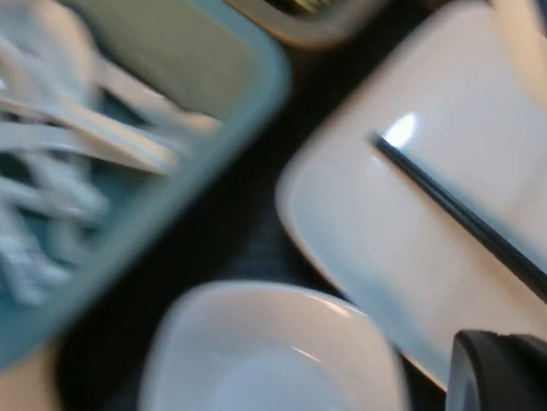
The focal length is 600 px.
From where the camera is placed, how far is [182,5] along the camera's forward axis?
333 millimetres

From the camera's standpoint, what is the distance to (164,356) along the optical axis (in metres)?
0.304

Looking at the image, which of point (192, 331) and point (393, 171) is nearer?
point (192, 331)

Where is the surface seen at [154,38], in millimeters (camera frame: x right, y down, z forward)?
(-72, -101, 370)

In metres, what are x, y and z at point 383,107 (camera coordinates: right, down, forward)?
(0.072, -0.065, 0.399)

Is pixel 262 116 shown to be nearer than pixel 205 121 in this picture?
Yes

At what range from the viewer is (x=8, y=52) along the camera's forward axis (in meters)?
0.368

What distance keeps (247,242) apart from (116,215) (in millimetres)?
78

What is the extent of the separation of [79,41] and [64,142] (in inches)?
2.45

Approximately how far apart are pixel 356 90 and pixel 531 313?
176mm

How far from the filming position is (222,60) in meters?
0.339

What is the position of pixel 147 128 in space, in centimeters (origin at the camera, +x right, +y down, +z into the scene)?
(-7.8, -4.8, 37.7)

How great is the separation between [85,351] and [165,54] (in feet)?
0.593

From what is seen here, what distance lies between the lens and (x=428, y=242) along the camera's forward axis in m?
0.362

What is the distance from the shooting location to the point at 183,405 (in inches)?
12.03

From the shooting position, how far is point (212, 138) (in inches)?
11.35

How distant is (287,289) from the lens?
32.7cm

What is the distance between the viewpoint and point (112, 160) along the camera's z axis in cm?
36.5

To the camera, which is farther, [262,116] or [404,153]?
[404,153]

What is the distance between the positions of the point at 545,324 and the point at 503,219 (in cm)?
6.6

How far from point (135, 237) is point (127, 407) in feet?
0.341
